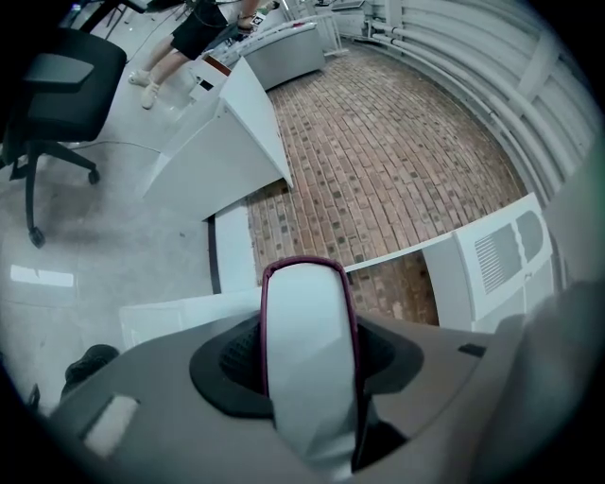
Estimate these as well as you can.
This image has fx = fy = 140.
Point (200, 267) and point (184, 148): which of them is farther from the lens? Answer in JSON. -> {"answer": "point (200, 267)"}
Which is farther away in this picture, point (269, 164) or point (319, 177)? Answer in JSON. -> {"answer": "point (319, 177)"}
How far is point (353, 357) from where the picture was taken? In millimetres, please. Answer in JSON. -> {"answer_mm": 74}
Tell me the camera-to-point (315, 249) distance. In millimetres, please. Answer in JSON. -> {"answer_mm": 770}
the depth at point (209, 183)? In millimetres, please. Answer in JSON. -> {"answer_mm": 642}
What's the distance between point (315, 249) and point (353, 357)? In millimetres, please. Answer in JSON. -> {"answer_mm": 696}
